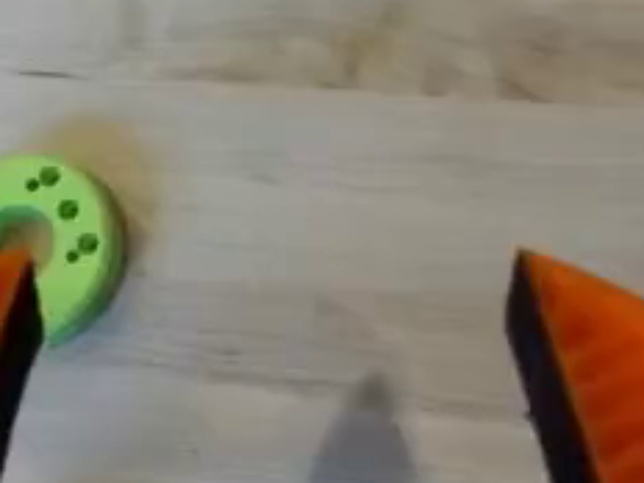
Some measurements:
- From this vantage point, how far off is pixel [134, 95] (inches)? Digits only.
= 18.6
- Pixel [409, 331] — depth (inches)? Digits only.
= 16.7
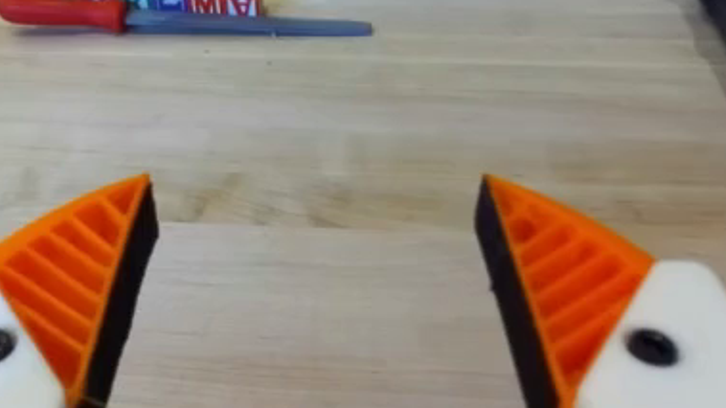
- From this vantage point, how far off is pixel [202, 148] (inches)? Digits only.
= 17.7
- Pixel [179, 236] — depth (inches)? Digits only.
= 15.4
